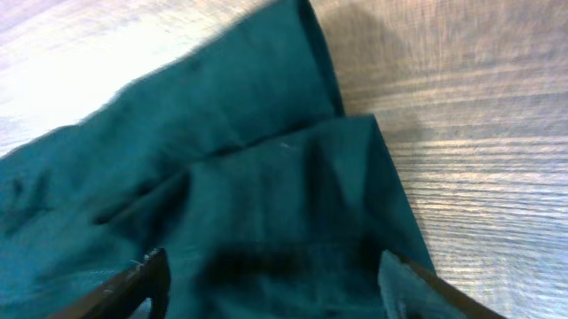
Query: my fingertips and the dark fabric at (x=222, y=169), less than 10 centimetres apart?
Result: yep
